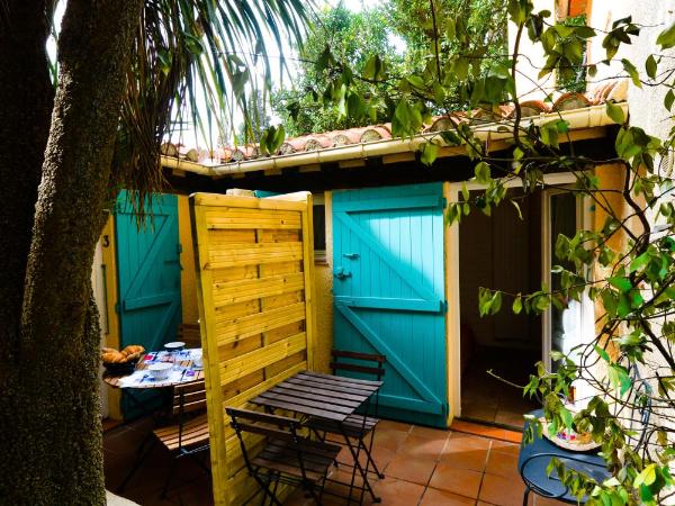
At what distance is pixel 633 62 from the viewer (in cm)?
237

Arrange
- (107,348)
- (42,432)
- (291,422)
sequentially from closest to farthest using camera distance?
(42,432) < (291,422) < (107,348)

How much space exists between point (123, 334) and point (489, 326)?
211 inches

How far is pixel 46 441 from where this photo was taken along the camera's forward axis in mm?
1022

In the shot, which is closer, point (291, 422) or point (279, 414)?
point (291, 422)

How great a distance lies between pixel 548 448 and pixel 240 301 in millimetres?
2216

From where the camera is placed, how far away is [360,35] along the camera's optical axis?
33.1ft

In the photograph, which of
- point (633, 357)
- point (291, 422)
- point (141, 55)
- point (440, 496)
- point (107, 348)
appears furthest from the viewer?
point (107, 348)

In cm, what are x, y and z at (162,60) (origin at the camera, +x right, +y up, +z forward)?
(-61, 67, 142)

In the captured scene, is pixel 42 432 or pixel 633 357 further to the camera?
pixel 42 432

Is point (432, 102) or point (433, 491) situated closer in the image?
point (432, 102)

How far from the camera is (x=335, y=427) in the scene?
9.83 feet

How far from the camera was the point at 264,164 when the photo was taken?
167 inches

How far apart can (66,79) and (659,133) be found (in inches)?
84.9

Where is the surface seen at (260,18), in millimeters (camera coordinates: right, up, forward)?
(-298, 908, 1575)

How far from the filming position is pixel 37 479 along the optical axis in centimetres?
102

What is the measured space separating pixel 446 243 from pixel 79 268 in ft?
11.3

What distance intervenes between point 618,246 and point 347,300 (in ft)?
8.25

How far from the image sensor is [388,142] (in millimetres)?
3539

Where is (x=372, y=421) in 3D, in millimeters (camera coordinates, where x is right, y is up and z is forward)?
(261, -1238, 2996)

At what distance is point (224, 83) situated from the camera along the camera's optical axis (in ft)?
5.29

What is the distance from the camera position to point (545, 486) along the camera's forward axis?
2148 millimetres

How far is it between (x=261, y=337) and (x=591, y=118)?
2770mm
